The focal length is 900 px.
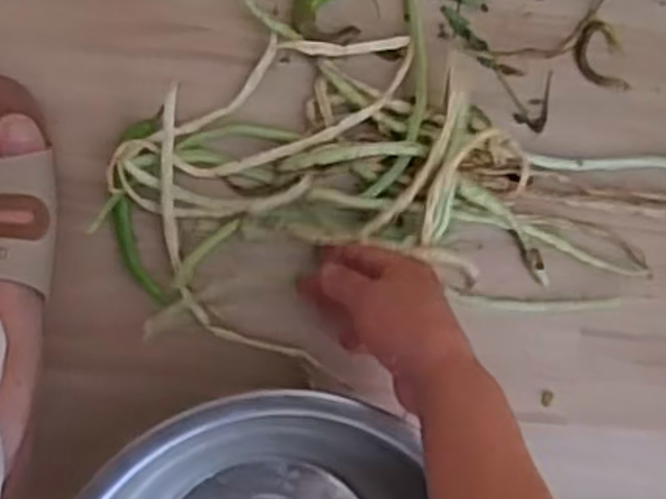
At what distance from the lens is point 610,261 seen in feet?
2.039

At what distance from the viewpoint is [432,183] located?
0.566m

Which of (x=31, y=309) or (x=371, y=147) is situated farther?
(x=371, y=147)

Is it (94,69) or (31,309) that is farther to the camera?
(94,69)

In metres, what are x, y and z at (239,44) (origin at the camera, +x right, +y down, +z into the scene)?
(-0.060, -0.132, 0.571)

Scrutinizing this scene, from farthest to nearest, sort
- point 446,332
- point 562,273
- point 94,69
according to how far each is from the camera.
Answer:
point 562,273 → point 94,69 → point 446,332

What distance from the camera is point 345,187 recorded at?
592 millimetres

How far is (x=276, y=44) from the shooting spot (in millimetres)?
571

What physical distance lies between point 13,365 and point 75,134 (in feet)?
0.516

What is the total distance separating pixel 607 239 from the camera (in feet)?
2.044

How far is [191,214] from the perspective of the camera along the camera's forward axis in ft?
1.870

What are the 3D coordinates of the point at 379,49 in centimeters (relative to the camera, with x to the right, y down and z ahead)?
(3.0, -13.2, 58.6)

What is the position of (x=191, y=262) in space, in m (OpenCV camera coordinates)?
(-0.091, 0.008, 0.573)

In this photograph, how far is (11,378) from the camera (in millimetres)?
486

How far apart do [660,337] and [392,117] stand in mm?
247

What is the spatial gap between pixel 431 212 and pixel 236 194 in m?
0.127

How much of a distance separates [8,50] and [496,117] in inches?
12.51

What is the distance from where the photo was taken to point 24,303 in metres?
0.501

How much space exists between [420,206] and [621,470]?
24.2cm

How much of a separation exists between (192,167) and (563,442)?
319mm

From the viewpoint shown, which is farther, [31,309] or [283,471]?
[283,471]

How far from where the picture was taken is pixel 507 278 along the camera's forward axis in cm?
62.5

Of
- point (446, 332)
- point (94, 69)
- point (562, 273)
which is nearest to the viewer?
point (446, 332)
